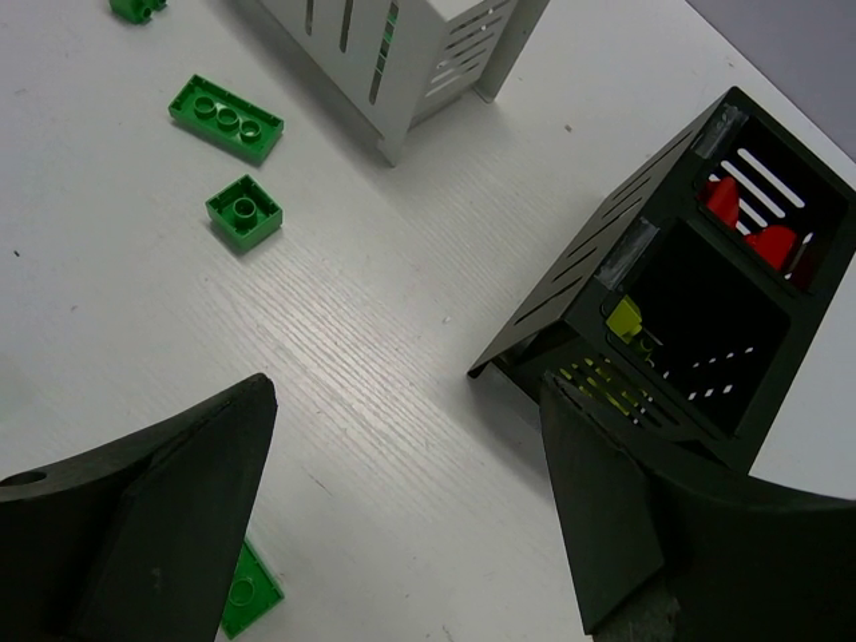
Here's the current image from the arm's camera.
Should a rope on the taller black slotted box located at <729, 306> be pulled leftwards to centre it in the frame? Answer: yes
Suppose the small green brick located at <242, 210> gets nudged to the left in the picture; would it end up more centred? Answer: no
Pulling the taller black slotted box located at <729, 306> to centre it in the picture: is the leading edge its right or left side? Answer: left
Do you disagree or agree: the gripper isn't to the left of the small green brick located at <242, 210> in the wrist camera image. Answer: agree
